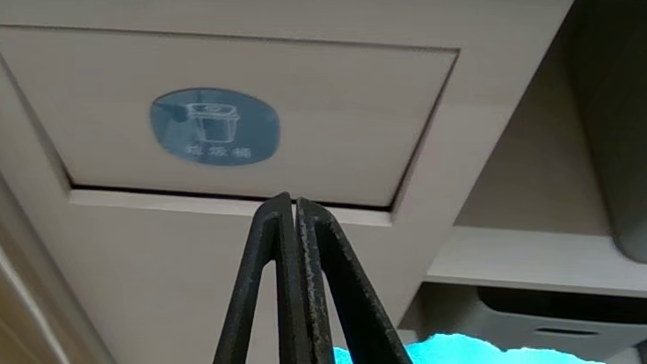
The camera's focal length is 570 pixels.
quick q: the round blue sticker at pixel [215, 127] under 13 in from the cam? Answer yes or no.
Answer: no
What's the depth of the surface at [95, 268] in this frame in inches? Leave out the unit.
Answer: 24.0
i need the depth for the surface at [477, 103]
(in inches) Leave out the unit.
Answer: 15.9
Work out how far the surface at [196, 214] is from the camera's viewpoint. (in inches) Leave out the unit.
Answer: 20.3
Depth to the surface at [22, 181], please. (in inches) Leave out the unit.
Answer: 18.8
Between the surface at [33, 84] and the surface at [302, 186], how much farther out is the latter in inches? Leave out the unit.
Answer: 4.7
How far would I have to move to get from the round blue sticker at pixel [215, 127] to the surface at [477, 103] in a straight line in inches? Leave out the unit.
Answer: 7.3
Tell me if the surface at [366, 182] is nearer to the camera than 10 in. Answer yes or no.
Answer: no
